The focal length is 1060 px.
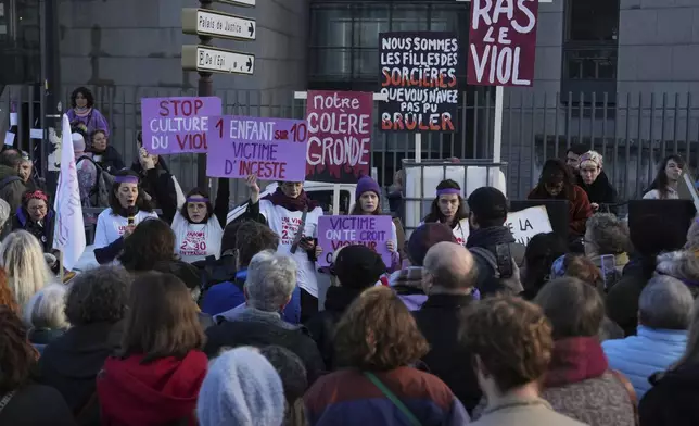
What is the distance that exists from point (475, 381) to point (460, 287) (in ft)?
1.34

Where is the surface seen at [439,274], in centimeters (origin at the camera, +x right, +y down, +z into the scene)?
(38, 26, 448)

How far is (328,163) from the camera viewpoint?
929 centimetres

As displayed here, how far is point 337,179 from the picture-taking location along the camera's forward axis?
9.24 meters

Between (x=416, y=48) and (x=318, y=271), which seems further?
(x=416, y=48)

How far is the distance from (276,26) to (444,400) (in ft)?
47.7

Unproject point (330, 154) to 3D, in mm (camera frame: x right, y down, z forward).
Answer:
(-167, -511, 9305)

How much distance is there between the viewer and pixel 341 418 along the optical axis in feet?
12.0

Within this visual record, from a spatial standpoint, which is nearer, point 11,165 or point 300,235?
point 300,235

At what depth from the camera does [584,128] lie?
1780 centimetres

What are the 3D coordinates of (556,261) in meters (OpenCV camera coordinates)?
(1.14, 0.27, 5.84)

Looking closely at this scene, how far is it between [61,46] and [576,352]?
45.8ft

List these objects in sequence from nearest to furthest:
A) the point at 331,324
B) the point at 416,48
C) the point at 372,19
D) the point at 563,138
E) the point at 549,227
1. the point at 331,324
2. the point at 549,227
3. the point at 416,48
4. the point at 563,138
5. the point at 372,19

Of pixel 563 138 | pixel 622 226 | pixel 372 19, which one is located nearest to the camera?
pixel 622 226

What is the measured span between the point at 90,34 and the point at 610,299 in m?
12.5

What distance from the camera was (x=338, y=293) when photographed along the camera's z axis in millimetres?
5117

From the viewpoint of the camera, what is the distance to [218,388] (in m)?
3.11

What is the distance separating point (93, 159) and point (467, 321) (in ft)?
26.7

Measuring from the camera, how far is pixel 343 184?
371 inches

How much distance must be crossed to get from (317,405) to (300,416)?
6.5 inches

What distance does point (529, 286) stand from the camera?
6.09 meters

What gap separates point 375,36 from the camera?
20.0m

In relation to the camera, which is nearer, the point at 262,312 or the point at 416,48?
the point at 262,312
